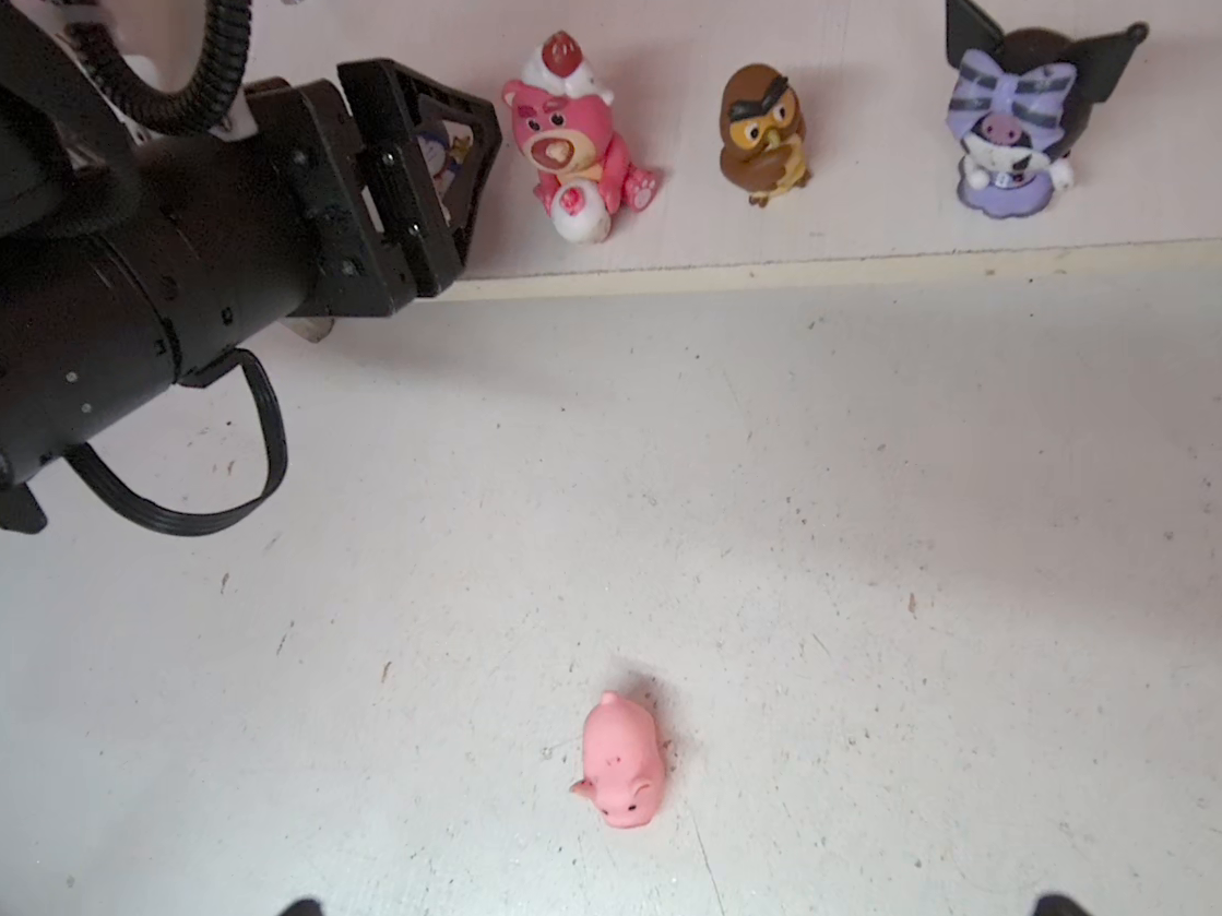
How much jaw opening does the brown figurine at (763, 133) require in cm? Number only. 3.0
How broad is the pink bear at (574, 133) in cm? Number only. 3.4
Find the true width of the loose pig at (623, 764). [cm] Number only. 3.3
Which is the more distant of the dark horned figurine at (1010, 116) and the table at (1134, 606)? table
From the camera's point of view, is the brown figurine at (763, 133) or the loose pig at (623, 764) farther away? loose pig
